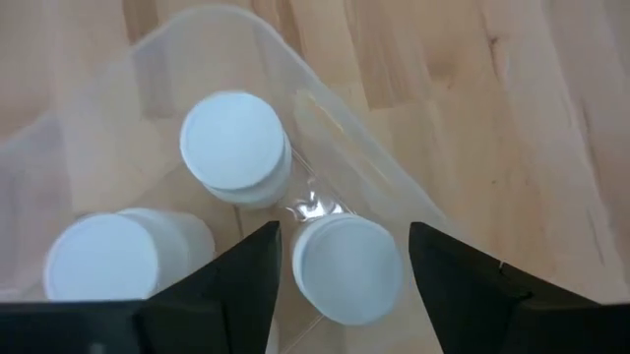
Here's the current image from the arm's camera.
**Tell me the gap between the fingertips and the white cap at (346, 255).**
Distance is 0.6 centimeters.

